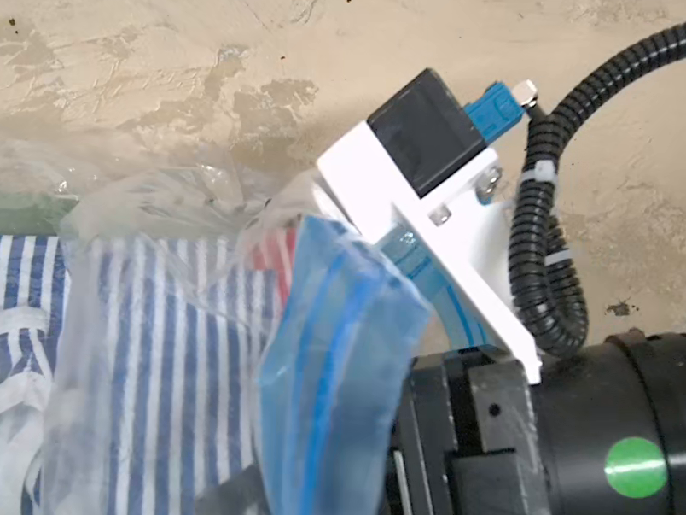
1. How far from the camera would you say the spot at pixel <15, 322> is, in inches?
About 9.9 inches
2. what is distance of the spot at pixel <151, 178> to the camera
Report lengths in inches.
About 13.1 inches
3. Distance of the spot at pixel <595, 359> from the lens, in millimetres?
About 163 millimetres
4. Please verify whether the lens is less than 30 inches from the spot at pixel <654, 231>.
Yep
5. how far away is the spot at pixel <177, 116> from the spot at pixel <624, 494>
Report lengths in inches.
About 12.3 inches
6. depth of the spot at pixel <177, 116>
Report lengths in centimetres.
About 36.2 centimetres
